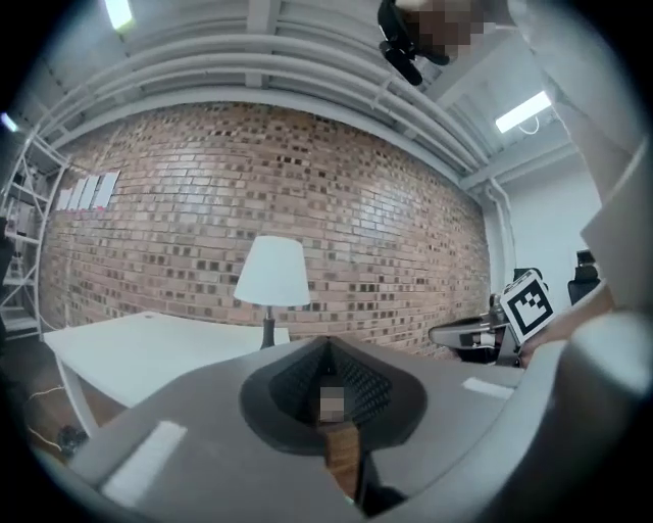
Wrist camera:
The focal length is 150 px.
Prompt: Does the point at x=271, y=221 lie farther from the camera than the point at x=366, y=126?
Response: No

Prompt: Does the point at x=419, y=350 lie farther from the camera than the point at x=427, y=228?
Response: No

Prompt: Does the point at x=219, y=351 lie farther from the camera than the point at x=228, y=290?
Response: No

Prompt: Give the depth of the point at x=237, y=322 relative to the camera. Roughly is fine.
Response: 700 mm

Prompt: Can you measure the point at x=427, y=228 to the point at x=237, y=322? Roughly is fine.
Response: 1598 mm

